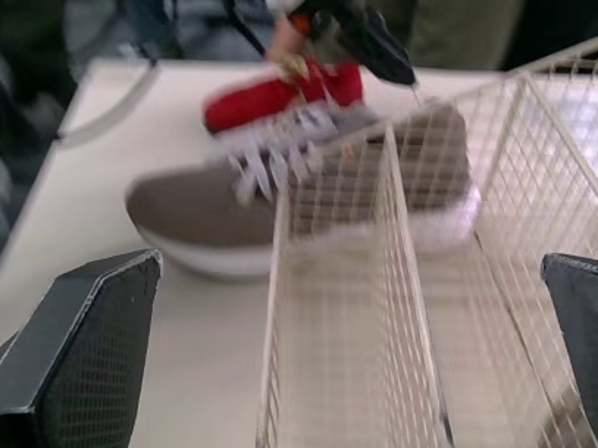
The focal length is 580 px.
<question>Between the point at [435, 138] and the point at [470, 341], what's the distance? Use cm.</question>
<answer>about 13.0 cm</answer>
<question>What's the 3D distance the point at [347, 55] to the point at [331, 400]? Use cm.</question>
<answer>about 27.6 cm</answer>
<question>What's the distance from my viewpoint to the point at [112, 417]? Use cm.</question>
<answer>about 7.7 cm</answer>
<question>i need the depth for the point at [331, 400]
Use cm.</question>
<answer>about 32.9 cm</answer>
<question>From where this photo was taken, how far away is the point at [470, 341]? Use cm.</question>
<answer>about 35.6 cm</answer>
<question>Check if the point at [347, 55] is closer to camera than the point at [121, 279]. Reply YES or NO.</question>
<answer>NO</answer>
